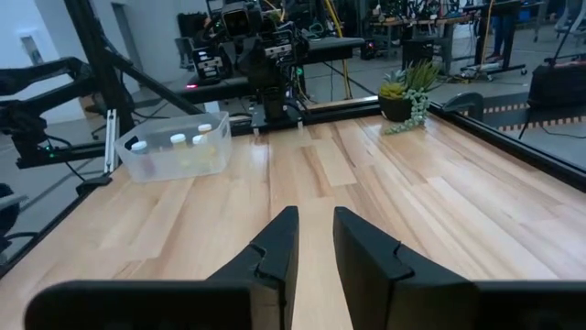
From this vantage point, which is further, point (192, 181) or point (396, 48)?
point (396, 48)

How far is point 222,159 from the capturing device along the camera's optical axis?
56.4 cm

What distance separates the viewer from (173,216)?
1.455 feet

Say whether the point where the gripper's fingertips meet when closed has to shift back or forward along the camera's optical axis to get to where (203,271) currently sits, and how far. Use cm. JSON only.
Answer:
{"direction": "forward", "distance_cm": 22.5}

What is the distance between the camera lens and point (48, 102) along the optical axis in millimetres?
731

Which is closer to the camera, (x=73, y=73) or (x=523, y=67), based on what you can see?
(x=73, y=73)

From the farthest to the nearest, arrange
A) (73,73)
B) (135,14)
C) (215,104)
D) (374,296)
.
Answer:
(135,14) > (215,104) > (73,73) > (374,296)

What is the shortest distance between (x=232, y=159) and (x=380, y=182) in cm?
30.5

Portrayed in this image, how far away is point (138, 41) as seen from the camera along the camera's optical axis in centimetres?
431.1

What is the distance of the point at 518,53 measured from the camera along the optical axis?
4.260 meters

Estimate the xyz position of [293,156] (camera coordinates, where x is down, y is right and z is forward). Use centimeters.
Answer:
(-2.0, 0.4, 58.8)

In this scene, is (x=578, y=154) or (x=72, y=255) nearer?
(x=72, y=255)

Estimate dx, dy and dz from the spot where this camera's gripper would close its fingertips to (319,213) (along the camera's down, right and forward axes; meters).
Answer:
(0.045, 0.027, 0.299)

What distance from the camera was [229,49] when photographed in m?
0.514

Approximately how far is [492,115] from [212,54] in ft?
10.334

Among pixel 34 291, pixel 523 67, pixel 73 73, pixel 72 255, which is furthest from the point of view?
pixel 523 67

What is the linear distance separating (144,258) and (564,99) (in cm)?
381.8

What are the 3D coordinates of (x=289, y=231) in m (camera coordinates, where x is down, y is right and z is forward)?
(0.018, -0.001, 0.083)

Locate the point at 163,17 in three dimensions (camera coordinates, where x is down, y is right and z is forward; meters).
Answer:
(-2.127, -1.835, 4.209)

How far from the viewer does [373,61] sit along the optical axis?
16.618ft

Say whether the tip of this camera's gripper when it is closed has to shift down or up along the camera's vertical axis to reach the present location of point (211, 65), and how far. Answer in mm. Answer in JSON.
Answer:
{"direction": "up", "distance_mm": 203}

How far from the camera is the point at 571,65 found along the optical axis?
107.45 inches

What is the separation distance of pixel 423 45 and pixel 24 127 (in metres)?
4.690

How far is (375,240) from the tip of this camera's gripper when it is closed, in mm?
34

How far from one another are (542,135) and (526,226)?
2.731 meters

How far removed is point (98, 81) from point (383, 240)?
0.772 metres

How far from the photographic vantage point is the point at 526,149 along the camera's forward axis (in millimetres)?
464
